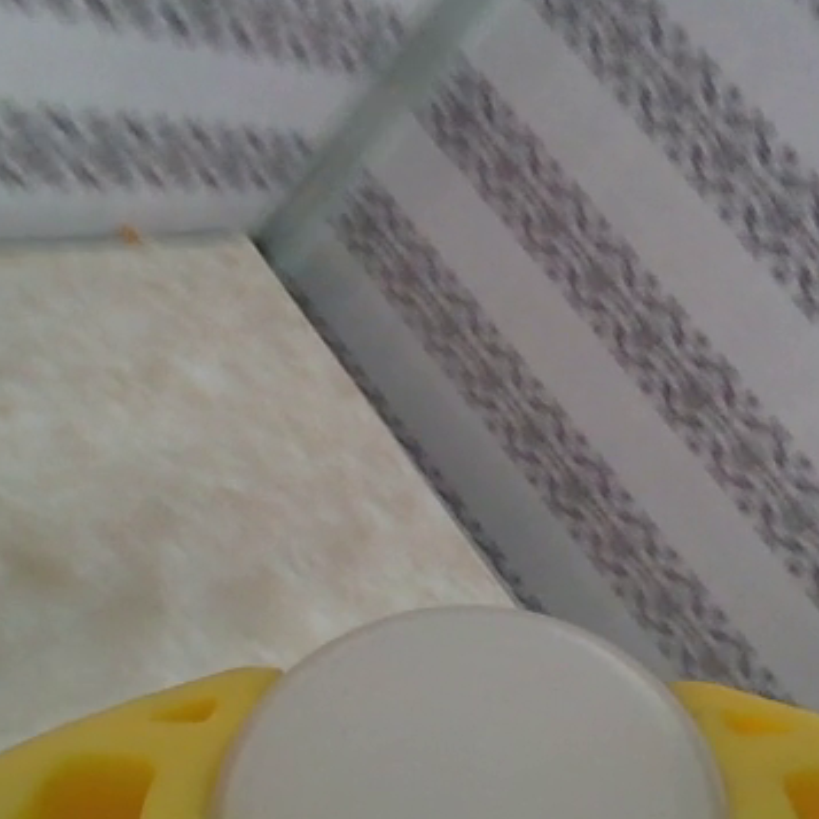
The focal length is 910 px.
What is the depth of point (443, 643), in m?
0.077
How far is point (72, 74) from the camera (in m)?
0.542
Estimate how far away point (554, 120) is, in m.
0.710
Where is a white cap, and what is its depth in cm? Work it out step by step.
Pixel: (473, 771)
Edge pixels: (223, 773), (716, 773)
Apparent size = 716 − 223 = 493 px
Physical size ≈ 3.6 cm
Distance from the camera = focal length × physical size / apparent size = 910 × 3.6 / 493 = 6.6 cm
